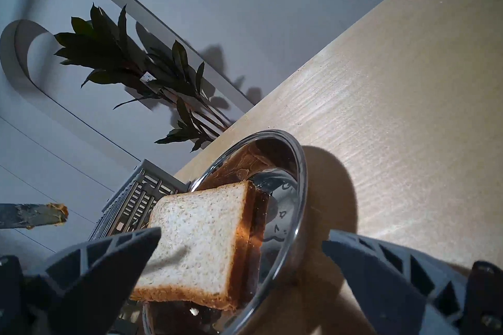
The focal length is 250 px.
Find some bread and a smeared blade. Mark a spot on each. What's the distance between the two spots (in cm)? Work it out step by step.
Bread: pixel (197, 260), depth ≈ 21.2 cm
Smeared blade: pixel (1, 216), depth ≈ 18.4 cm
Offset in the image plane ≈ 17.5 cm
Depth offset = 21.2 - 18.4 = 2.8 cm
Distance = √(offset in the image plane² + depth offset²) = √(17.5² + 2.8²) = 17.7 cm
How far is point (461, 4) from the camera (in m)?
0.170
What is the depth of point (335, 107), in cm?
23.5
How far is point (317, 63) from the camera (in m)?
0.321
